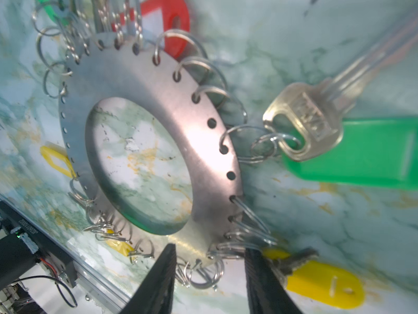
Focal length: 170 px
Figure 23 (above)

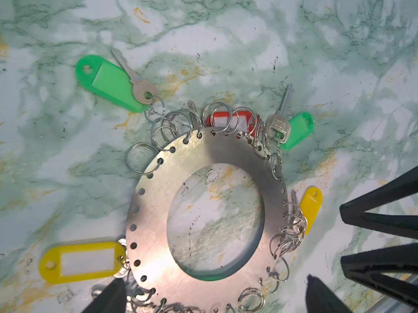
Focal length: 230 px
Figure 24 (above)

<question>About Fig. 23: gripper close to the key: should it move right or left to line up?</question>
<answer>right</answer>
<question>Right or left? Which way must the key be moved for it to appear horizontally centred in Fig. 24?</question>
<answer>right</answer>
